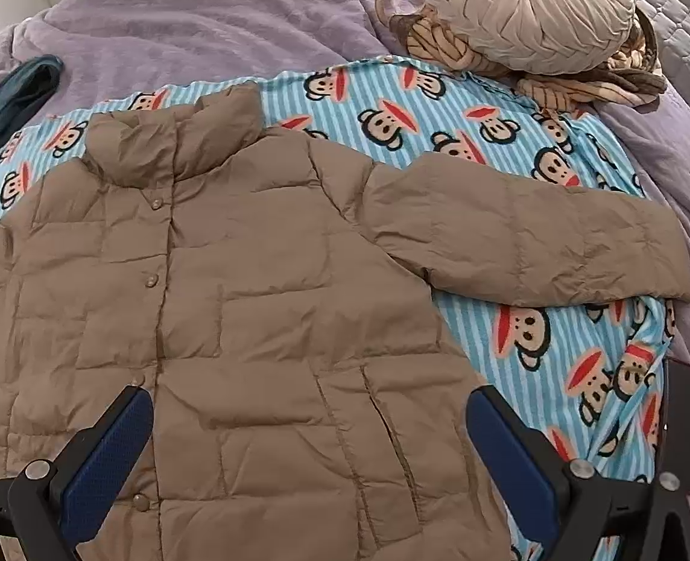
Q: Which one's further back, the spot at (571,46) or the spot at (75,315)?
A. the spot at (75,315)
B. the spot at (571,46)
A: B
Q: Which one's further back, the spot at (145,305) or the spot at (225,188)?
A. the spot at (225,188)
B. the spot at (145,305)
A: A
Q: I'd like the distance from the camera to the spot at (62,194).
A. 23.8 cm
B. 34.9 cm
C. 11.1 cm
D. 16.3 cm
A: B
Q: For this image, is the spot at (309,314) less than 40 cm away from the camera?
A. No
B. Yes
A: B
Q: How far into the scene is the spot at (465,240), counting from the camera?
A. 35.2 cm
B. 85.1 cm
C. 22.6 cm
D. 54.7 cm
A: A
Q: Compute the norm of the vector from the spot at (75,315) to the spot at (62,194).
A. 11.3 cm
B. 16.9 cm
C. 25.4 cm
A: B
